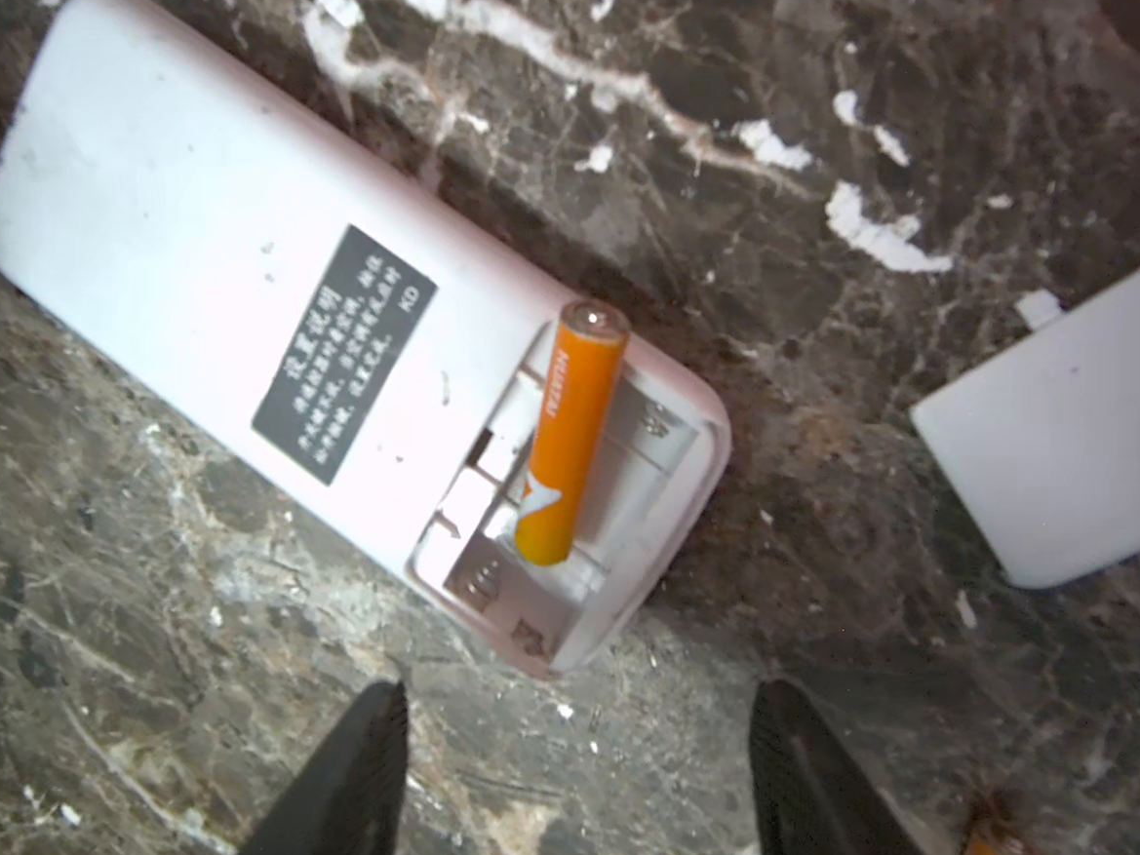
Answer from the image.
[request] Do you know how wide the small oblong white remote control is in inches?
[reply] 2.1
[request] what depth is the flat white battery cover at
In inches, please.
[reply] 3.8
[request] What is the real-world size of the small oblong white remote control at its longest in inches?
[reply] 5.2
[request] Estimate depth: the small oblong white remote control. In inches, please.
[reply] 4.2
